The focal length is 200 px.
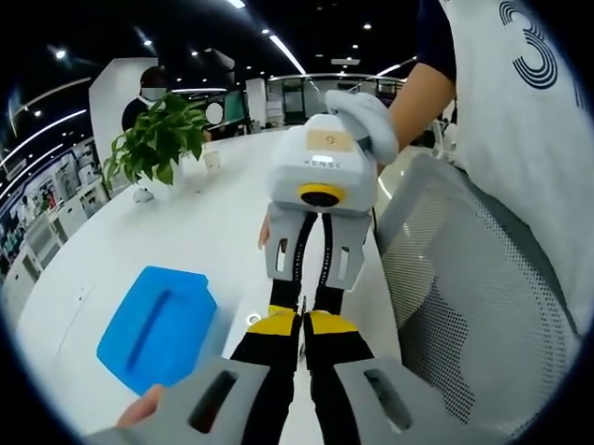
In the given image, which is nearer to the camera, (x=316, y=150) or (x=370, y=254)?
(x=316, y=150)

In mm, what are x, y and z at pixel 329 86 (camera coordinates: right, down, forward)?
(1006, -4275, 5091)

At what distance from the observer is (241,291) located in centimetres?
25.7

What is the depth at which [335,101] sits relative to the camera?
10.8cm

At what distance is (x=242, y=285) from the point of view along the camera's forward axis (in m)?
0.265

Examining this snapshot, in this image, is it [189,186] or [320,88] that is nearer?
[189,186]

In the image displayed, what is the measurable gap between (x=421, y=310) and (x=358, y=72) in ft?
22.150

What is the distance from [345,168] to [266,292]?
0.210 m

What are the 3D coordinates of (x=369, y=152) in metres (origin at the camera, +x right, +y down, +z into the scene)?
(0.046, -0.044, 0.114)

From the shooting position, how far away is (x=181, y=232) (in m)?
0.394

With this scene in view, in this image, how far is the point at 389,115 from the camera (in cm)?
10.4

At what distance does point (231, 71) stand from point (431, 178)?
1.992 meters

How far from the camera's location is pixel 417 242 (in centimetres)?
26.3

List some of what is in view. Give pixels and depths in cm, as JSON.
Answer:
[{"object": "plant", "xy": [161, 138], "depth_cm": 41.3}]

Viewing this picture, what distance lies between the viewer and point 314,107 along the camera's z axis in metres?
5.608

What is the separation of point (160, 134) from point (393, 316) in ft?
2.092

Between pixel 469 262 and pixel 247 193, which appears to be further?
pixel 247 193

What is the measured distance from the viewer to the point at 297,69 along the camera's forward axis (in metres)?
4.760
